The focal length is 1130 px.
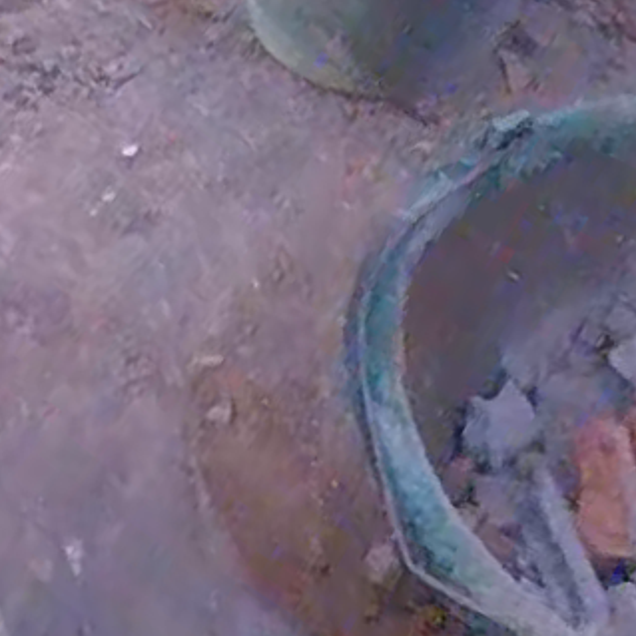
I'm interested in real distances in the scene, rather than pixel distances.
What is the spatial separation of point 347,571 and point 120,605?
0.101 m

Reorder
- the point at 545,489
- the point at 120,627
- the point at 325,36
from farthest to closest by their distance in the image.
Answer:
the point at 325,36, the point at 120,627, the point at 545,489

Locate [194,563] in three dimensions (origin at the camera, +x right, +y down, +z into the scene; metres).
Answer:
(-0.056, 0.109, 0.522)

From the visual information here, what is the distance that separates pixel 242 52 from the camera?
0.697 m

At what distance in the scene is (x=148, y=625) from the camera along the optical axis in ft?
1.648

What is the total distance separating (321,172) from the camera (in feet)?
2.109

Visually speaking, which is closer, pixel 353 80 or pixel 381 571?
pixel 381 571

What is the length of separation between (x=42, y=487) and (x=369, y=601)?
157 mm

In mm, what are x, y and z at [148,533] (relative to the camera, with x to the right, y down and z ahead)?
(-78, 97, 529)

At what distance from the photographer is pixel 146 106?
2.204 feet

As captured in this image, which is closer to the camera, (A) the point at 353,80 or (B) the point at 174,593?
(B) the point at 174,593

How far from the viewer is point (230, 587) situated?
517 mm

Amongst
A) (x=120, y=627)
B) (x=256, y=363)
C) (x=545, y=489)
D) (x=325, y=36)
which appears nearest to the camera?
(x=545, y=489)

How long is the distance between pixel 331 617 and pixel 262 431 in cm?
9.2

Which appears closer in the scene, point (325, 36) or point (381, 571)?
point (381, 571)

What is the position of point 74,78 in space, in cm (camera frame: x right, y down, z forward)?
(-15.1, -14.8, 68.0)

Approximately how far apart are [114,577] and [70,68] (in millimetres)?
323

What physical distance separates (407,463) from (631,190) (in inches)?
7.36

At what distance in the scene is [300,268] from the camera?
59.8 cm

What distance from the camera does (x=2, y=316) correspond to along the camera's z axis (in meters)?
0.584

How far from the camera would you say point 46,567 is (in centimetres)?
51.1

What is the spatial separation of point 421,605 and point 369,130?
0.919 feet

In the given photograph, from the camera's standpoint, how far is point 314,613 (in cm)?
51.4
